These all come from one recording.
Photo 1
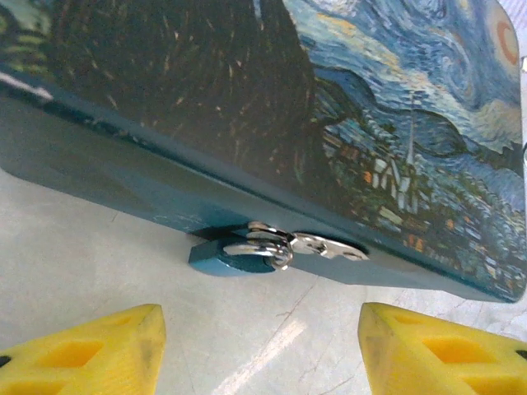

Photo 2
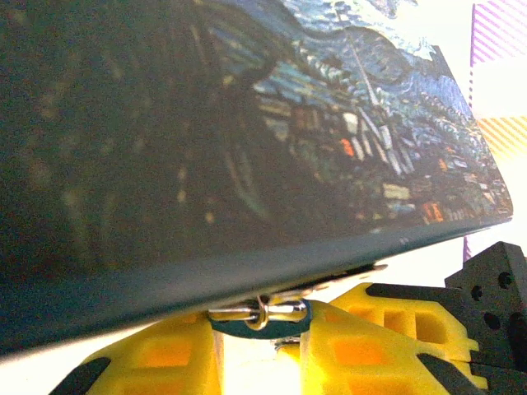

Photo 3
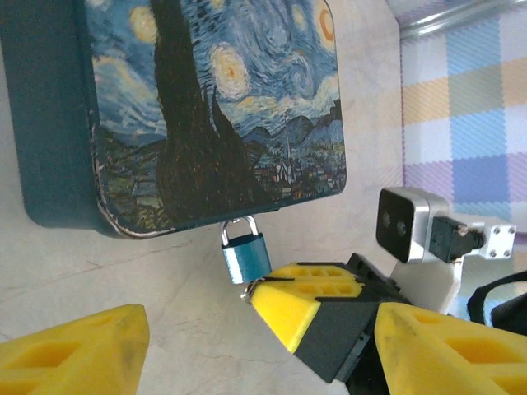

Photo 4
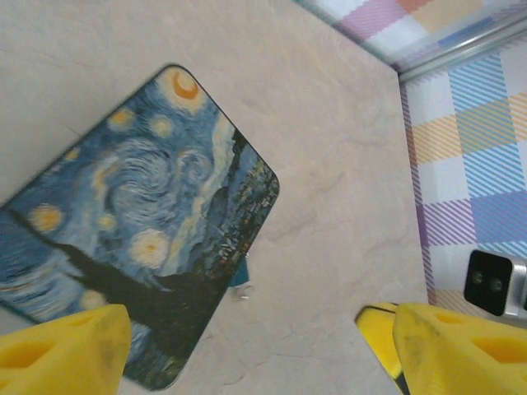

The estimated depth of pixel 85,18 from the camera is 26 cm.
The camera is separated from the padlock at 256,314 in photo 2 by 8 cm.
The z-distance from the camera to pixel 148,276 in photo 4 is 18 cm.
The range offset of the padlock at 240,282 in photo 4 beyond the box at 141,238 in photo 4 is 13 cm.
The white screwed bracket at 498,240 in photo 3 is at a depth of 18 cm.
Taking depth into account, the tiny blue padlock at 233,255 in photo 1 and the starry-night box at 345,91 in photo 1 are 6 cm apart.
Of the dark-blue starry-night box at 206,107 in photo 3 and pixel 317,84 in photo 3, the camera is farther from pixel 317,84 in photo 3.
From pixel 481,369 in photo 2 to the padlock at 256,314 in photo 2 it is 8 cm.
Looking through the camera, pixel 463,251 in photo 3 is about 17 cm away.
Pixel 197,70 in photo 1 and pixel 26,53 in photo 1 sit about 2 cm from each other.
